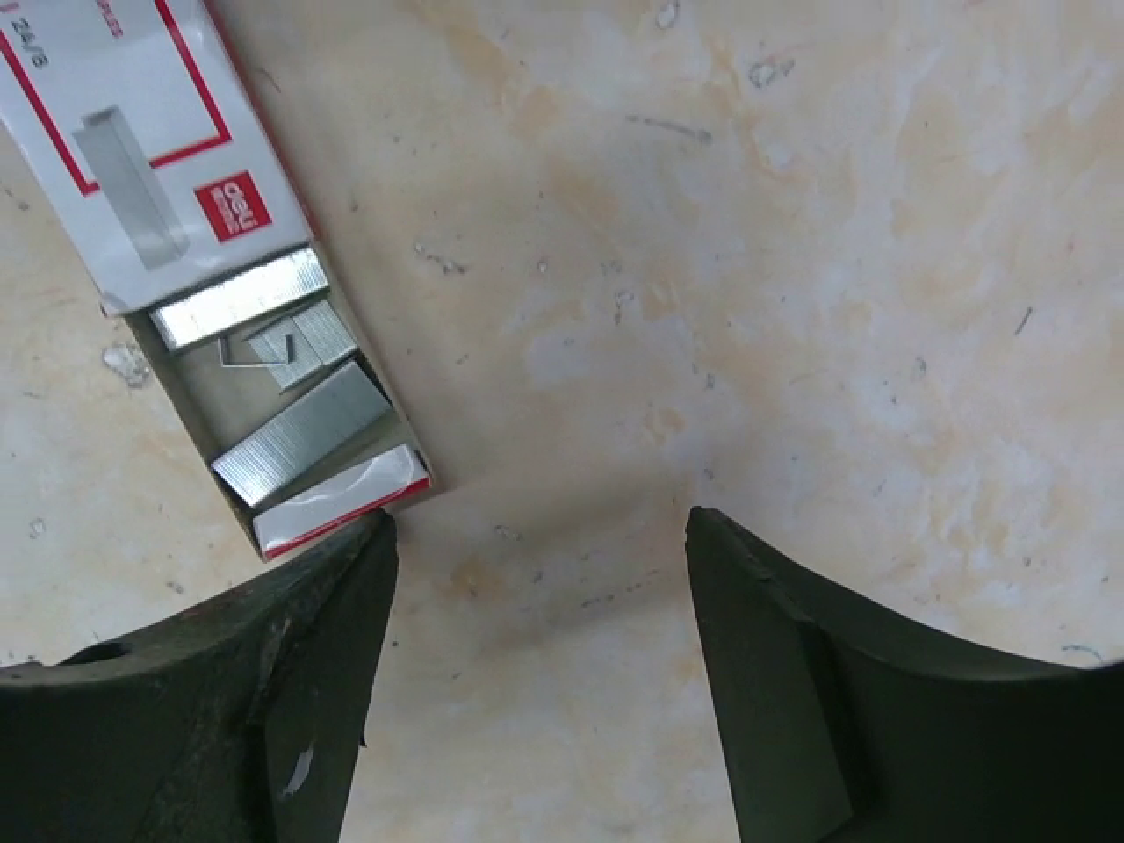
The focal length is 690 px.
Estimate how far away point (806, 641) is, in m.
0.08
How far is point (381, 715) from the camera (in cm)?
16.1
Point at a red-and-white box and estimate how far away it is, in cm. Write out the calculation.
Position in the image: (127, 109)
Endpoints: (37, 176), (237, 81)
Apparent span = sqrt((237 - 37)^2 + (176 - 81)^2) = 221 px
Actual span: about 3.7 cm
Distance from the camera = focal length * actual span / apparent span = 690 * 3.7 / 221 = 11.6 cm
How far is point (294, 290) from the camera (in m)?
0.13
